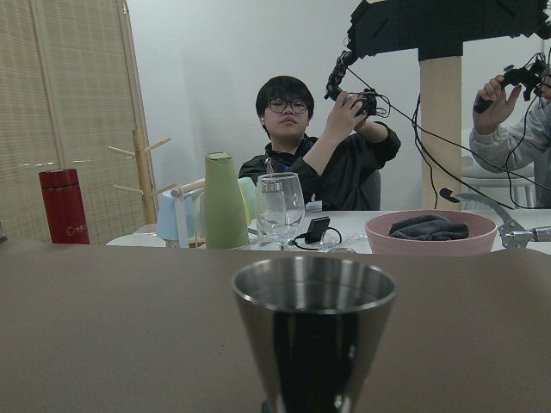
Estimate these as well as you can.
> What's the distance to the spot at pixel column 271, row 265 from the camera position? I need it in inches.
7.9 in
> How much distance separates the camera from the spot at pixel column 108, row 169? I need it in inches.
67.5 in
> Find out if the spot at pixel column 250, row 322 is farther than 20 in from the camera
nope
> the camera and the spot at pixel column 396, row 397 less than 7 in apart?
nope
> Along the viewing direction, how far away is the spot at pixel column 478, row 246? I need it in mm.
552 mm
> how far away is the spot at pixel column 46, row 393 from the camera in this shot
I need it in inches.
11.0 in
